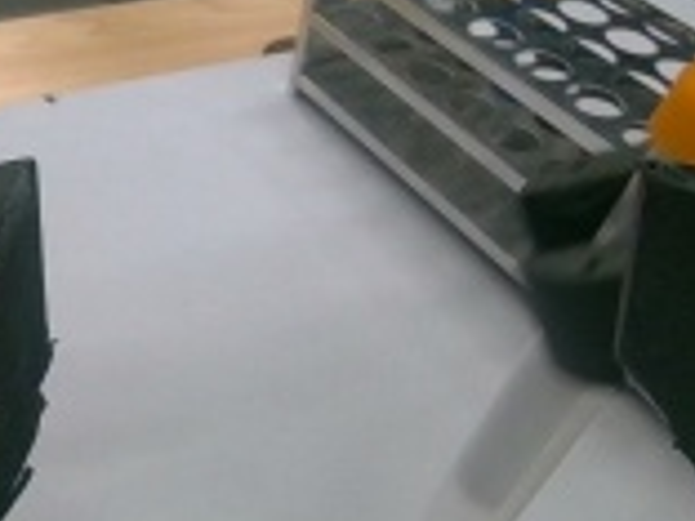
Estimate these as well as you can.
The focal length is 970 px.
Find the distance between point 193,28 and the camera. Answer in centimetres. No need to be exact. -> The depth is 50 cm.
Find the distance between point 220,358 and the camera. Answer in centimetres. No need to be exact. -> The depth is 30 cm.
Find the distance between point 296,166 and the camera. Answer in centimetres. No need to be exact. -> The depth is 39 cm.
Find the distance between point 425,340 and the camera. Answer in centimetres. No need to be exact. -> The depth is 33 cm.
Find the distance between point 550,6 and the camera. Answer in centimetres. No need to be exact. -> The depth is 37 cm.
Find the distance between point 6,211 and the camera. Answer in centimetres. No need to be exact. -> The depth is 9 cm.
